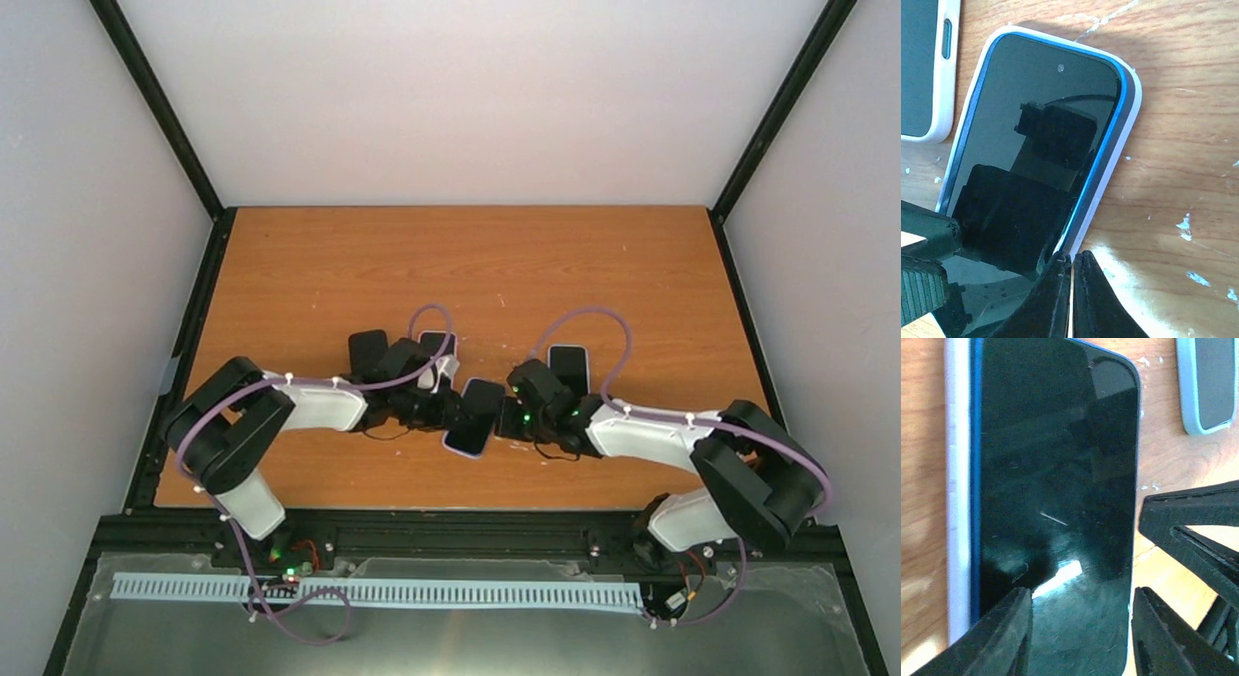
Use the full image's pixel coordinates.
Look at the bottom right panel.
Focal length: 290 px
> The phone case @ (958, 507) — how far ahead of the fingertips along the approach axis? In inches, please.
0.2 inches
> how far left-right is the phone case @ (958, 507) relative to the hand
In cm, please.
left by 3.7 centimetres
